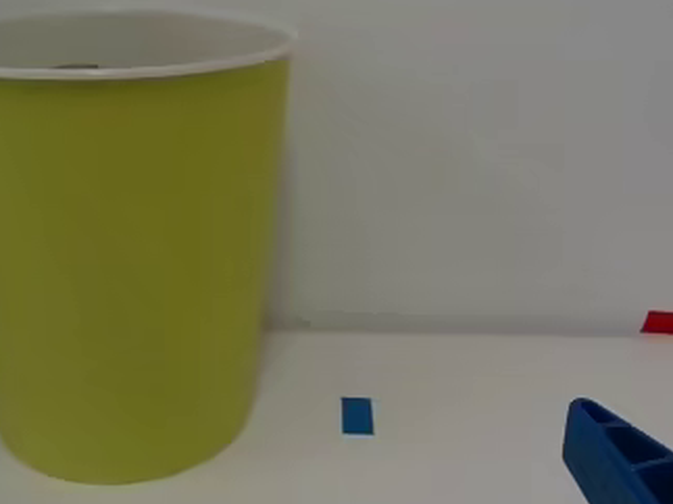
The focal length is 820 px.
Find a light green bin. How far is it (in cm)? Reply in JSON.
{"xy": [109, 257], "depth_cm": 37.6}
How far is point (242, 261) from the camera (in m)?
0.41
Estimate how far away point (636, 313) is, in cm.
59.2
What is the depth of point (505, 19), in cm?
50.4
